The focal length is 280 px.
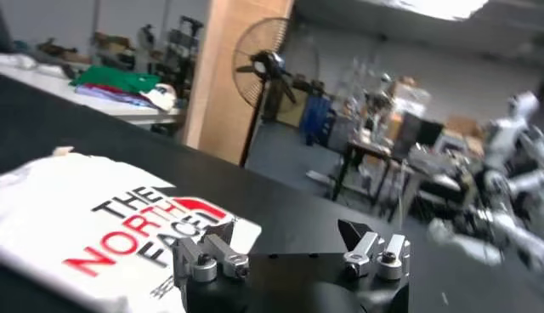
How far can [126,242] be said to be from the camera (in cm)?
29.8

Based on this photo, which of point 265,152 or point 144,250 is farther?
point 265,152

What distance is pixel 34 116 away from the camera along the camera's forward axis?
1.991 ft

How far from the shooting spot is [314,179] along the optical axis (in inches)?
145.99

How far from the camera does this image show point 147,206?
1.236ft

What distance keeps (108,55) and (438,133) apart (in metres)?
3.876

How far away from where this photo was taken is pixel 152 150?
2.034 feet

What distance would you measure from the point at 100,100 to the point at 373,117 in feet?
12.413

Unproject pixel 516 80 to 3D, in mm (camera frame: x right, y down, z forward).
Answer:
(5249, -1736, 5985)

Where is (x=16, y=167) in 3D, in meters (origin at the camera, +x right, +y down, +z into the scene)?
(-0.368, 0.010, 0.397)

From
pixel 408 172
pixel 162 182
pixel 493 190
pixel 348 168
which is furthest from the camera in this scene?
pixel 348 168

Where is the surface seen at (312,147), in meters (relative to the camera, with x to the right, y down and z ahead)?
(0.803, -0.275, 5.782)

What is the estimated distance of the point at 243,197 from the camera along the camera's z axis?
1.721 ft

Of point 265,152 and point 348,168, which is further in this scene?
point 265,152

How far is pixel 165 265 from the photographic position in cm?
28.6

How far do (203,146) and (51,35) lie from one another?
2.687m

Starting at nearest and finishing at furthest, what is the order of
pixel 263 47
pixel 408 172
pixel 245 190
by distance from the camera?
pixel 245 190 → pixel 408 172 → pixel 263 47

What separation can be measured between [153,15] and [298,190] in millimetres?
4853

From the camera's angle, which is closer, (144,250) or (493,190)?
(144,250)

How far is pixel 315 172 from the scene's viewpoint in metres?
4.040

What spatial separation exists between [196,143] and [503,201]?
2308mm

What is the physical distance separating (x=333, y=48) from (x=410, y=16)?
1.826 metres

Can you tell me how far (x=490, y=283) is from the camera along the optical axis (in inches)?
18.93
